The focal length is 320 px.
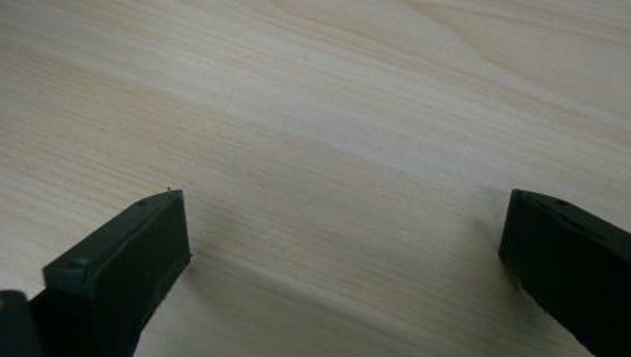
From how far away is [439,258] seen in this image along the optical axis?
0.330 ft

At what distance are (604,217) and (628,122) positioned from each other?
37mm

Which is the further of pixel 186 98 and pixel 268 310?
pixel 186 98

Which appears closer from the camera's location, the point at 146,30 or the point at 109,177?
the point at 109,177

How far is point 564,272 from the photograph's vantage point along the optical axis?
2.68 inches

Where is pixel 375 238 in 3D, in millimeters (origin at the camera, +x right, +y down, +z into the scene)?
(19, 19, 102)

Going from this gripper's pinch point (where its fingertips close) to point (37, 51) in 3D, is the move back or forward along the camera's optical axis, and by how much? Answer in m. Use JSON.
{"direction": "forward", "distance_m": 0.020}

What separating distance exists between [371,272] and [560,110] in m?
0.088

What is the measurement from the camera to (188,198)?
0.361 ft

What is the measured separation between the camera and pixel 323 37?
127 mm

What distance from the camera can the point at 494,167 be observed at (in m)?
0.106

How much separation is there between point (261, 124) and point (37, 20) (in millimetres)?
112

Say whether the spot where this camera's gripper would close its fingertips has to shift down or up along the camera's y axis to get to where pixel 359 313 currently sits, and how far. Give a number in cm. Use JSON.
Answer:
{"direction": "down", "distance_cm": 3.4}

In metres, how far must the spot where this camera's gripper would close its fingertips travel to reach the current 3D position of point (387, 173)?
0.018

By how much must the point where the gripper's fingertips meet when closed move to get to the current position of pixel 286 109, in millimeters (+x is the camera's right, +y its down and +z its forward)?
(-19, -32, 5)

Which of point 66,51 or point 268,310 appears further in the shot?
point 66,51

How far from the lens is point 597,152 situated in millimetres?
107

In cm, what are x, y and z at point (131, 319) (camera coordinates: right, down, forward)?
(-3.5, 2.7, 6.2)

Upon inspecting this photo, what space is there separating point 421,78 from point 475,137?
0.096ft

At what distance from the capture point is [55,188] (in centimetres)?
11.3

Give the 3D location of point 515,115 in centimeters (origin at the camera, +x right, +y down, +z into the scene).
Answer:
(7.0, -2.2, 11.2)

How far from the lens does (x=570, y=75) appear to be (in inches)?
4.56

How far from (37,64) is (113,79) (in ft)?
0.113

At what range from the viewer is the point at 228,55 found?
0.126 m
